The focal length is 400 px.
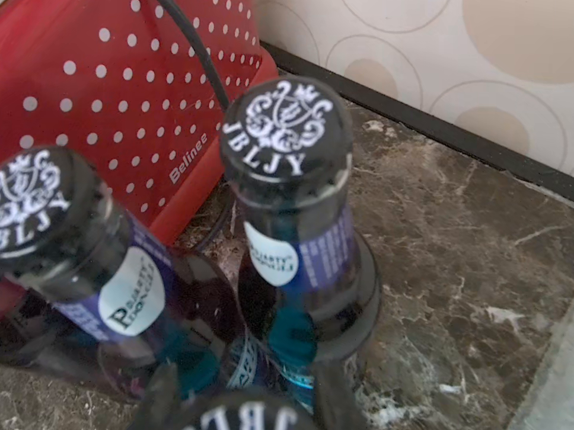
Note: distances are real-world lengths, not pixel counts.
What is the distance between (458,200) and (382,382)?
13.2cm

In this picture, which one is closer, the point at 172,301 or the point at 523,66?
the point at 172,301

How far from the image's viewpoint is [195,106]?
267mm

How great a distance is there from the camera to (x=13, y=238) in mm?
72

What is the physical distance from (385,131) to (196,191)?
6.46 inches

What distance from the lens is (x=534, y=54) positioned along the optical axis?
282mm

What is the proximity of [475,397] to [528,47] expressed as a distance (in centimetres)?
21.3

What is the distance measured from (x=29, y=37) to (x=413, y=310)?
258 millimetres

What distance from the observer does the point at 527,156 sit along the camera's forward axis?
341 mm

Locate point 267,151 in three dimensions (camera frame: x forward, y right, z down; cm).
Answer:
(7.6, -0.4, -1.2)

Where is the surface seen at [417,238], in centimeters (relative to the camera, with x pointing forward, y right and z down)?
(29.6, 9.0, 1.3)

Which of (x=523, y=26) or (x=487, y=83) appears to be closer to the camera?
(x=523, y=26)

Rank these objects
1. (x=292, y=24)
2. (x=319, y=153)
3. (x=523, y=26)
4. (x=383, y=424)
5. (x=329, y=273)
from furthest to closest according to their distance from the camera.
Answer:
(x=292, y=24)
(x=523, y=26)
(x=383, y=424)
(x=329, y=273)
(x=319, y=153)

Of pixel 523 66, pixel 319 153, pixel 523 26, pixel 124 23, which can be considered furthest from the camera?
pixel 523 66

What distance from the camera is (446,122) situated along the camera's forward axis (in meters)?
0.36

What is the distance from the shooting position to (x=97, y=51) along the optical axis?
182mm

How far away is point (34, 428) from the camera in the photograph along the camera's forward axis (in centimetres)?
26.2

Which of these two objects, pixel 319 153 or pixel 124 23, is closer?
pixel 319 153

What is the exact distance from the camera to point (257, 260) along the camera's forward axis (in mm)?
111

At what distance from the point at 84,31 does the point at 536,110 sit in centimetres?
31.4

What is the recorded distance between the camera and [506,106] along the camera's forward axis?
12.73 inches

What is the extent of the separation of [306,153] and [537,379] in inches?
9.31

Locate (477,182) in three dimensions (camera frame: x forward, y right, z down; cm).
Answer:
(31.1, 13.9, -2.5)
